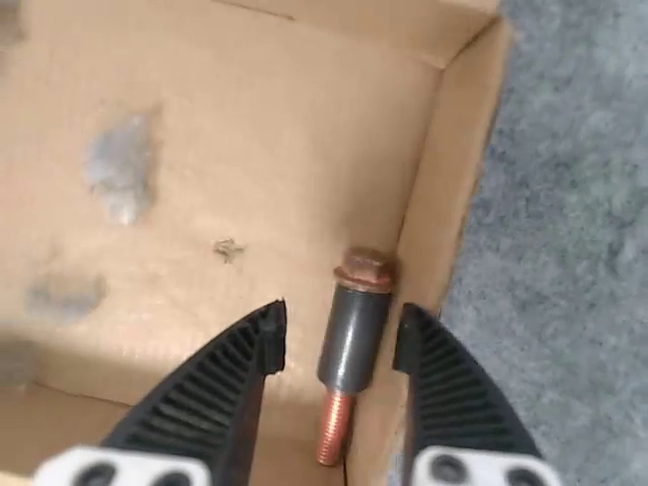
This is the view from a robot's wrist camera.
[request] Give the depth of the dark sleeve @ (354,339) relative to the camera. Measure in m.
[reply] It's about 0.152 m away.
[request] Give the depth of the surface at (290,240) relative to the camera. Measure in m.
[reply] It's about 0.164 m away.
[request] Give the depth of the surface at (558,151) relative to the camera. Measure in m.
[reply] It's about 0.158 m away.
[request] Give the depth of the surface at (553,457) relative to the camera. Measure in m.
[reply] It's about 0.174 m away.
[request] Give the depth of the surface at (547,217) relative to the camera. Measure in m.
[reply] It's about 0.161 m away.
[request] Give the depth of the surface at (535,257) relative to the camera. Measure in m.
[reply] It's about 0.163 m away.
